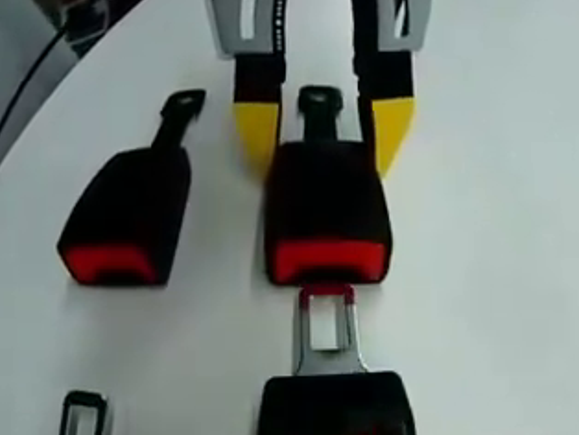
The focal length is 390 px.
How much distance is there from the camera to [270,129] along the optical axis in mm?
183

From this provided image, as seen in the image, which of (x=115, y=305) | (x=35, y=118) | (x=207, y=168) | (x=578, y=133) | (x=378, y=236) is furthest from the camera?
(x=35, y=118)

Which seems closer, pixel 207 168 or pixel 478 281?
pixel 478 281

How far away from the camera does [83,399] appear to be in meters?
0.13

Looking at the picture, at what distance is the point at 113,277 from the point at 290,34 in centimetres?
28.2

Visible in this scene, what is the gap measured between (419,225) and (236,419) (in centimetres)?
12.6

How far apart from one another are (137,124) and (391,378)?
237mm

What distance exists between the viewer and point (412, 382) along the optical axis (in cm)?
13.9

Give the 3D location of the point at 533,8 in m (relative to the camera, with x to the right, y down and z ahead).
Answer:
(0.372, -0.355, 0.473)

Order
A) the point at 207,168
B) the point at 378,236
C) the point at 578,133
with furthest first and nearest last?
the point at 578,133 → the point at 207,168 → the point at 378,236

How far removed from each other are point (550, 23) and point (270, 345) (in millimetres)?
589

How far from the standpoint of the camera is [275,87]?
172 mm

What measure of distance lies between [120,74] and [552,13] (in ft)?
2.04

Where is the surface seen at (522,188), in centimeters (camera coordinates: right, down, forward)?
(13.9, -2.1, 20.6)

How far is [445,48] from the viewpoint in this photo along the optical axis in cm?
32.8

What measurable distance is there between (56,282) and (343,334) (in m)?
0.15

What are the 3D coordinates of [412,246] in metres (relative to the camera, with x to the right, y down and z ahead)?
(0.059, 0.013, 0.182)

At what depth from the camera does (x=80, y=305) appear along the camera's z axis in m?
0.17

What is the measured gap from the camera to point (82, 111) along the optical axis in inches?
11.30

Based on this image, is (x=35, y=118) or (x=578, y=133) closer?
(x=578, y=133)

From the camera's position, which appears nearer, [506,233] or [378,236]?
[378,236]

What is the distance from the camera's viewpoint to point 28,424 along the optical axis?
0.428ft

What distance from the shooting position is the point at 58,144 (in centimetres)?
26.0
